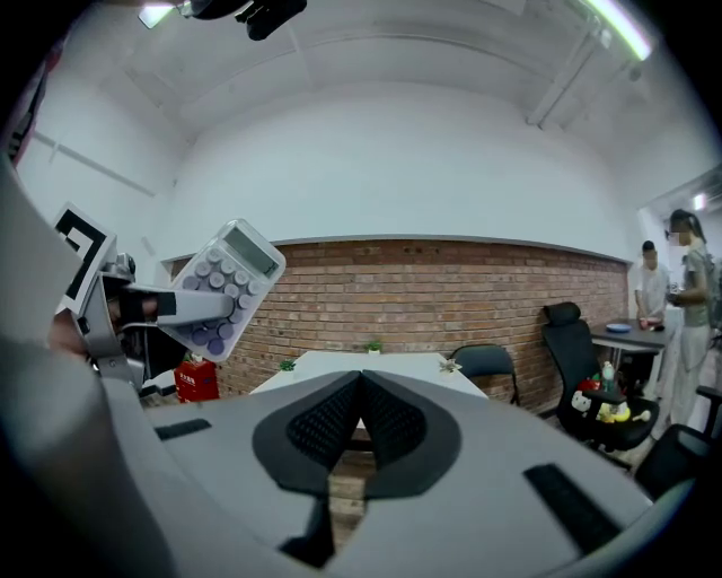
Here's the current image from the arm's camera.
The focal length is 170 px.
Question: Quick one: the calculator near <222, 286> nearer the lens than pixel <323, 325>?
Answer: Yes.

